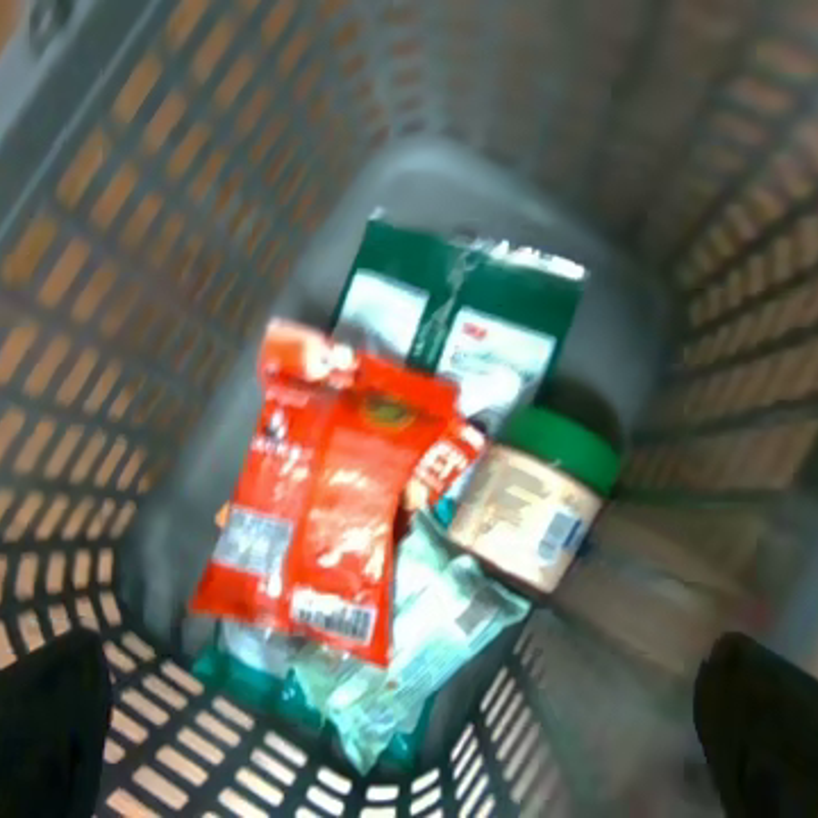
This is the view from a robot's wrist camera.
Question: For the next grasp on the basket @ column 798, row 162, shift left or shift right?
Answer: right

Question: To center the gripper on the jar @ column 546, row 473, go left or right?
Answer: right

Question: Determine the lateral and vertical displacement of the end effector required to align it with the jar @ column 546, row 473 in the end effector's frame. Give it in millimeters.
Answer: 76mm to the right and 125mm down

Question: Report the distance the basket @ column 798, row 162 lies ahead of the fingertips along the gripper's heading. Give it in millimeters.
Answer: about 231mm

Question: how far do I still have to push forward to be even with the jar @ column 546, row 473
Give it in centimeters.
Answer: about 25.7cm

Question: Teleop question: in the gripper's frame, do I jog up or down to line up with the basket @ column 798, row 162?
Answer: up

